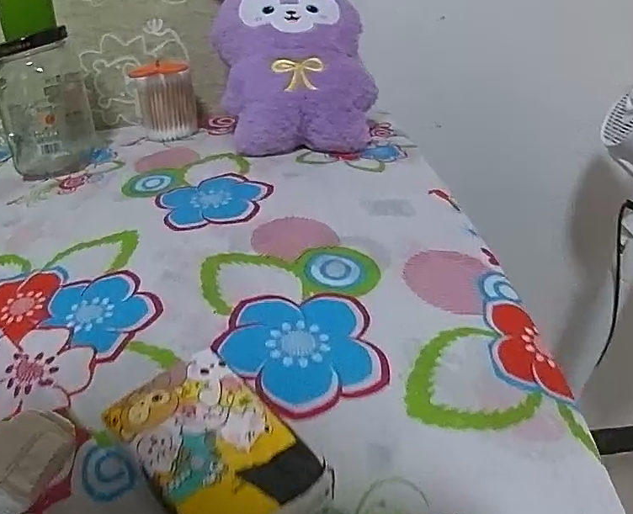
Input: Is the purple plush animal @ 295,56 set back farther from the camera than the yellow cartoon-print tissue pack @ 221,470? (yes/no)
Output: yes
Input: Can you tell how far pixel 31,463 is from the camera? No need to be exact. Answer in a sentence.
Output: The camera is 0.13 m from pixel 31,463.
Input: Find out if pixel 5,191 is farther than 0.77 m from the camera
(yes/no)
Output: no
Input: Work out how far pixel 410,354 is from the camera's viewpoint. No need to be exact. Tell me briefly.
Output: Depth: 0.23 m.
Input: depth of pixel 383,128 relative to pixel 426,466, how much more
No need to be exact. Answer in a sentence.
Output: That's about 0.35 m.
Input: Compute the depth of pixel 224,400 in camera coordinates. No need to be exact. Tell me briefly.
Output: Looks like 0.17 m.
